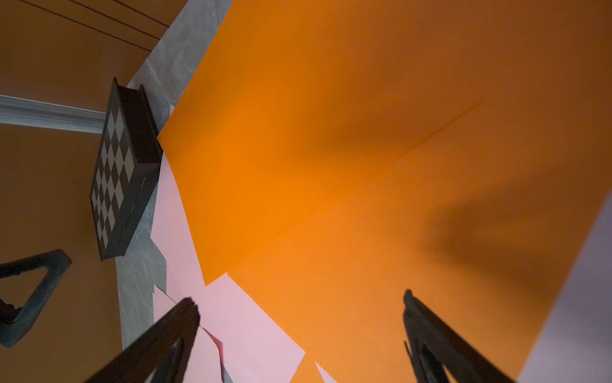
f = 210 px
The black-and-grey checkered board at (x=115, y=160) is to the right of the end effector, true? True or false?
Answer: False
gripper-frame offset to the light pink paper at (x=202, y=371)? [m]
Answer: 0.126 m left, 0.234 m down and 0.085 m forward
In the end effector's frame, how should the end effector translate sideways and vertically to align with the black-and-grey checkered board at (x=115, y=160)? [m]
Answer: 0.309 m left and 0.035 m down
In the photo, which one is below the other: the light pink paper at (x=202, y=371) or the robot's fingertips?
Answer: The light pink paper at (x=202, y=371)
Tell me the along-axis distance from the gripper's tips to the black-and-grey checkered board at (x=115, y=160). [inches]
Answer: 10.7 in
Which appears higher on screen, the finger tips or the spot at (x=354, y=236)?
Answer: The spot at (x=354, y=236)
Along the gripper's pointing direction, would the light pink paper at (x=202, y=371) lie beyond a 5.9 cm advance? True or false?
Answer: True
